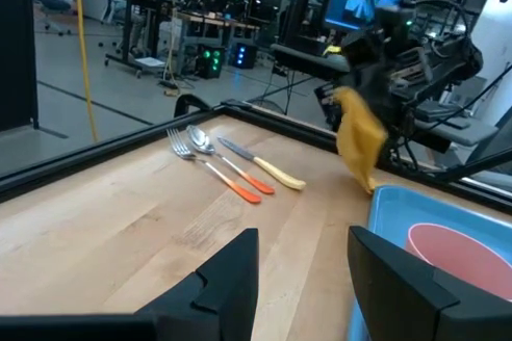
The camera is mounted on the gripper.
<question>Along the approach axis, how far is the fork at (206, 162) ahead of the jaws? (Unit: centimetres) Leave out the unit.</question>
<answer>41.0</answer>
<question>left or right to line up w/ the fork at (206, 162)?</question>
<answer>left</answer>
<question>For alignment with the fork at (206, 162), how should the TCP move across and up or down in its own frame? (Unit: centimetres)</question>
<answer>11.0 left and 10.1 down</answer>
